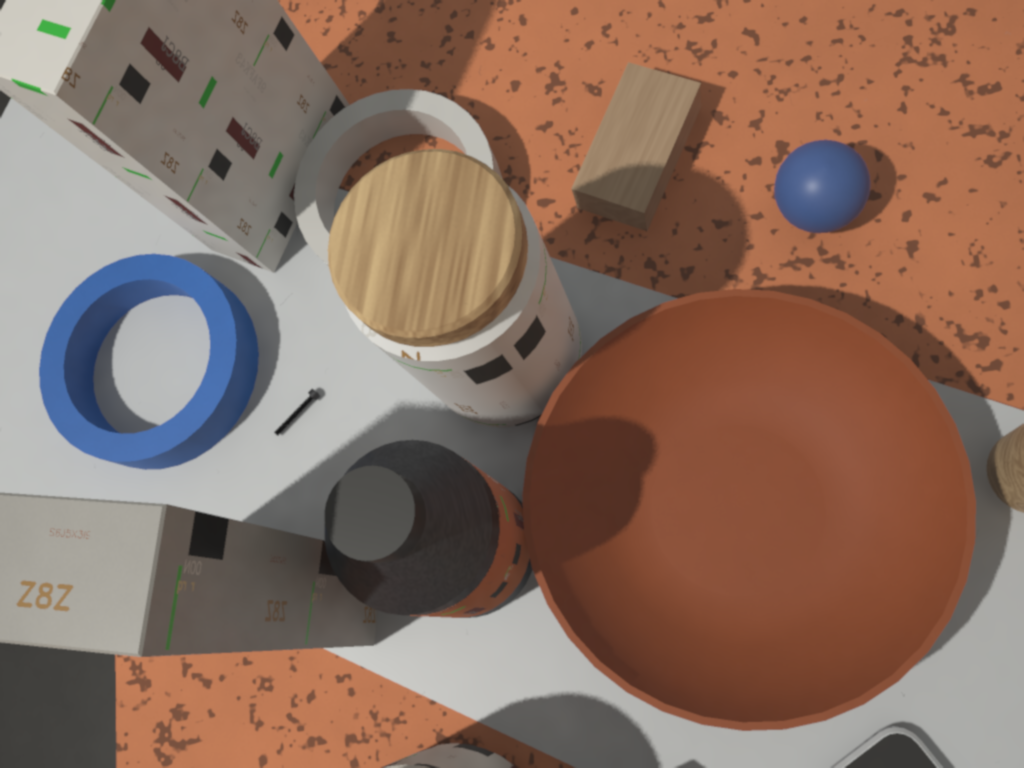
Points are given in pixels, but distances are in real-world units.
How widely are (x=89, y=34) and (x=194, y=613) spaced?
0.196m

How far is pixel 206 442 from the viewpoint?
18.27 inches

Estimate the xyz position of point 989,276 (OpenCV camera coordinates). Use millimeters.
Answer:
(206, -46, 422)

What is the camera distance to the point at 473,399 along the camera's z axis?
1.268 feet

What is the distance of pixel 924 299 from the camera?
425 mm

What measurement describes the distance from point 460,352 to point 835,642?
19.0 centimetres

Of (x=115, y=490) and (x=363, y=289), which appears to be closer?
(x=363, y=289)

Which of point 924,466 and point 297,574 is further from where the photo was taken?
point 924,466

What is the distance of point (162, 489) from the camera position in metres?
0.472

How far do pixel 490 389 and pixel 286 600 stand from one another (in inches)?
4.21

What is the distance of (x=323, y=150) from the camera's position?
1.547ft

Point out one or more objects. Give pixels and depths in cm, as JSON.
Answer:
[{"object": "bolt", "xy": [298, 411], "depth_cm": 46.4}, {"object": "block", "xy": [637, 146], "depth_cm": 44.5}]

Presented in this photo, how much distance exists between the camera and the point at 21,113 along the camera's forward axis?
54.3 cm

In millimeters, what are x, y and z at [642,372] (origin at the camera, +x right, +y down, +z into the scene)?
(56, -5, 420)

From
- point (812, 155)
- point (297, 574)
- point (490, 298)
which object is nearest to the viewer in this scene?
point (490, 298)

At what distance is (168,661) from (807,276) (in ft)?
1.114

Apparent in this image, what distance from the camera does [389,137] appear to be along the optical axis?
0.493 meters

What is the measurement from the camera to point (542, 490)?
403 millimetres
